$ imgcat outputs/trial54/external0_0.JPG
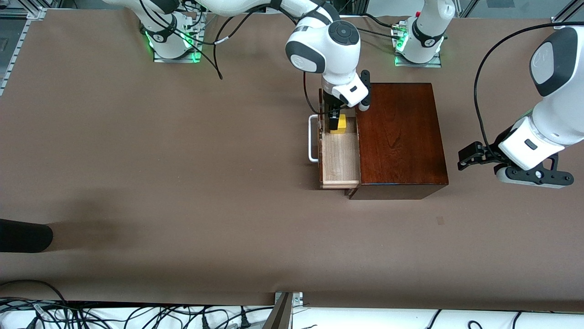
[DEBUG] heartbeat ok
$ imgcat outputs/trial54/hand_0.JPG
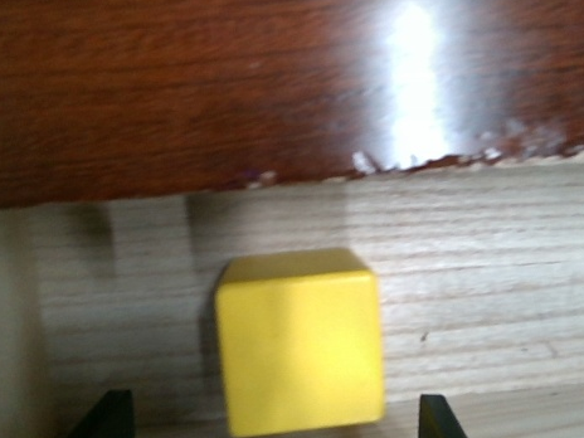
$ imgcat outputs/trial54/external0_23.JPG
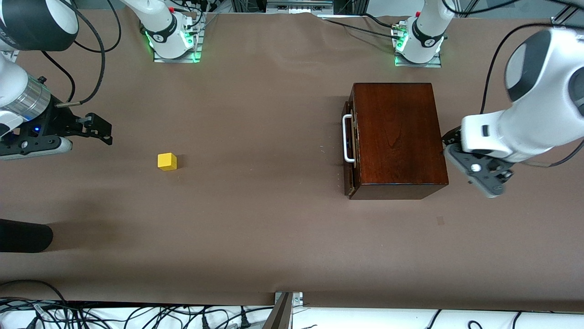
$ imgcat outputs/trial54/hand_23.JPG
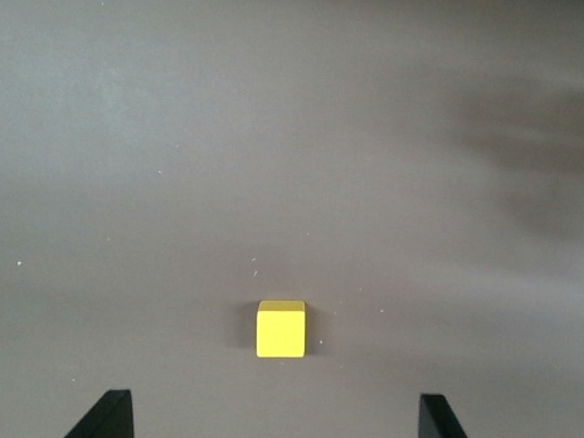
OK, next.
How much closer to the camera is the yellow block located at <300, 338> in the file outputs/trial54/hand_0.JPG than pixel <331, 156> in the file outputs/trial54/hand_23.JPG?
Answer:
38.7 centimetres
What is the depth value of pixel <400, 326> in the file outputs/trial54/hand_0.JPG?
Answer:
20.2 centimetres
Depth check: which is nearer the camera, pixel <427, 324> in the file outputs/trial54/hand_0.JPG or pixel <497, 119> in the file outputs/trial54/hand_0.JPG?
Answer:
pixel <497, 119> in the file outputs/trial54/hand_0.JPG
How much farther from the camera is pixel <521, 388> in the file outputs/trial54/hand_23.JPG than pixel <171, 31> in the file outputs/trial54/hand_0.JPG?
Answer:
44.4 centimetres
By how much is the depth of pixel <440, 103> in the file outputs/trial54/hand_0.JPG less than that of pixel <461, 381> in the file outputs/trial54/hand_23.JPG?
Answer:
44.4 centimetres
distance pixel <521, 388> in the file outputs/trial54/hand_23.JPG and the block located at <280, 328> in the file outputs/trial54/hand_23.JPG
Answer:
29.4 centimetres
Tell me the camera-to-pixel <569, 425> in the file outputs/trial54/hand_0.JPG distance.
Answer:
18.4 centimetres
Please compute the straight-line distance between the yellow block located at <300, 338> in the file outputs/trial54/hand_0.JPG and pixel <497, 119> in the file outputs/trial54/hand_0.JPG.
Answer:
8.5 centimetres
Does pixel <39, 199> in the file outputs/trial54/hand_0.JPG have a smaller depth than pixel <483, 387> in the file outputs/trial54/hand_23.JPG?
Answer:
yes
